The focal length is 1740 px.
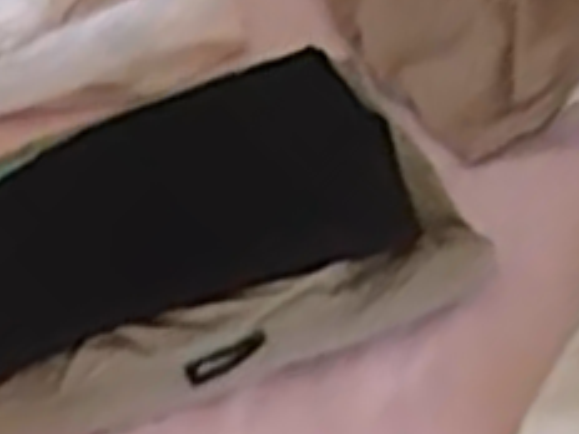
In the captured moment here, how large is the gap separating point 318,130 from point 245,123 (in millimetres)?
38

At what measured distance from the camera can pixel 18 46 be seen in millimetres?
934

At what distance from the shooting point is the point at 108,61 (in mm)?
926

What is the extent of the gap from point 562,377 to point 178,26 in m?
0.350

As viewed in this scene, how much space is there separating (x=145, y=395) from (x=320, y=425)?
7.5cm

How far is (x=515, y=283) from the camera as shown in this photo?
2.560ft

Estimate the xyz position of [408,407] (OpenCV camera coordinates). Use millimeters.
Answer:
(50, 80, 732)

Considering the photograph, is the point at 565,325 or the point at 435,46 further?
the point at 435,46

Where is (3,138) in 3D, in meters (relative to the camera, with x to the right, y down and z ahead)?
(-0.152, -0.042, 0.932)

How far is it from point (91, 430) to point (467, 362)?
0.160 meters

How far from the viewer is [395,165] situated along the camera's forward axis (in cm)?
81.6

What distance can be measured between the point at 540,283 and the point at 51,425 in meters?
0.223

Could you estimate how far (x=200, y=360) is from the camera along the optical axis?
2.412 ft

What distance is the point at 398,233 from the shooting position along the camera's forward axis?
30.63 inches

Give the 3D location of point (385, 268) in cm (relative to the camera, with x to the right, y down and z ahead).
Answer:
(4.2, 2.2, 76.3)

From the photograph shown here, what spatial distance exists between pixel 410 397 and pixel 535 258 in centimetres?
10.3

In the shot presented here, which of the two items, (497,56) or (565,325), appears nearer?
(565,325)

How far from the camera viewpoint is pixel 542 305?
76.0cm

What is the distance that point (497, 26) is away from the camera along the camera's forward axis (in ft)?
2.948

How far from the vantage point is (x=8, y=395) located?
73.5 cm
